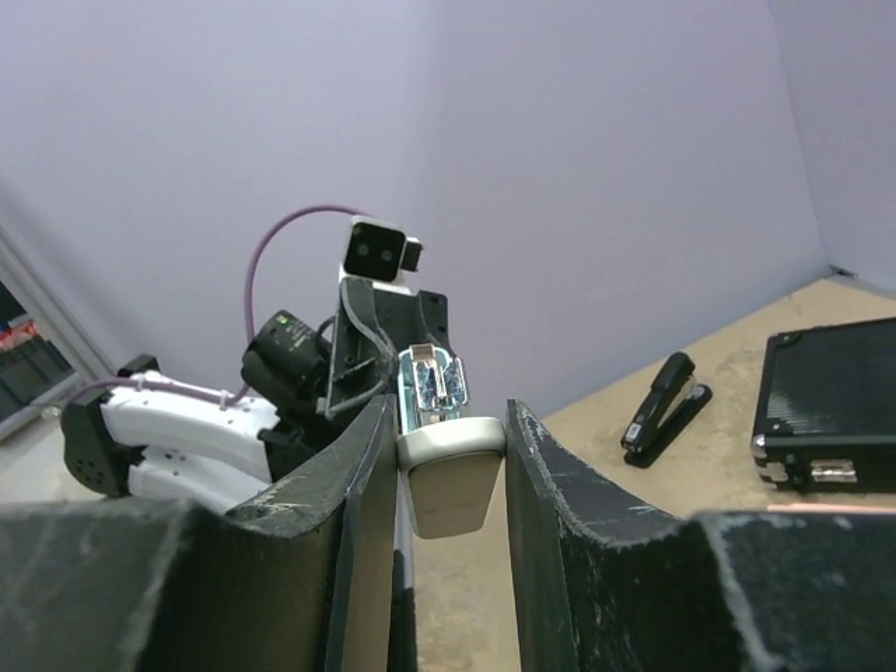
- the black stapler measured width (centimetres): 6.0
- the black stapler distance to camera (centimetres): 68.1
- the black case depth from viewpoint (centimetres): 51.4
